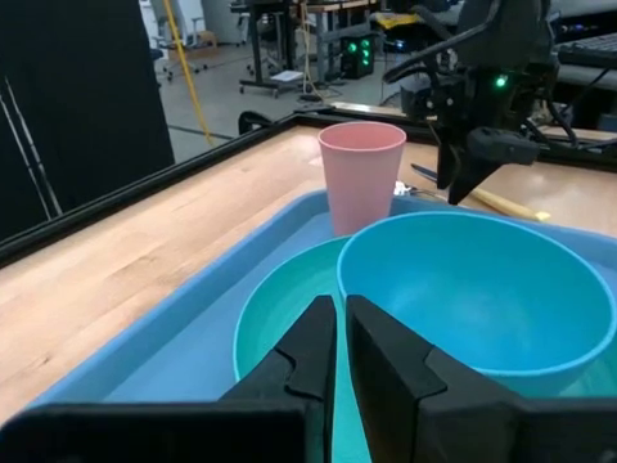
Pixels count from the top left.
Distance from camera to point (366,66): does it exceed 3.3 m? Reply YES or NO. YES
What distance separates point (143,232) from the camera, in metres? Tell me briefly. Looks like 0.48 m.
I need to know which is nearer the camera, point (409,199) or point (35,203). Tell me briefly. Point (409,199), I think.
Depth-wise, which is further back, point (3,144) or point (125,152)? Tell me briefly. Point (125,152), by depth.
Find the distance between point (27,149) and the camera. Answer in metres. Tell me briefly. That's 1.98 m.
